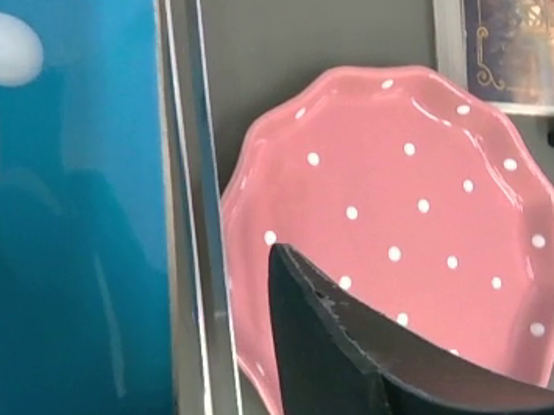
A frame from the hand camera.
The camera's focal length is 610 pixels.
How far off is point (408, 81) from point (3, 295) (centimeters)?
~29.0 cm
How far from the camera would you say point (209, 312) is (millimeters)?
~291 mm
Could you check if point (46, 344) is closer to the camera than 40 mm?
no
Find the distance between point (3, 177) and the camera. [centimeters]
~5.8 cm
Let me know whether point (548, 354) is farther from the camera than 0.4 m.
no
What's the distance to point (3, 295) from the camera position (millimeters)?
~60 mm
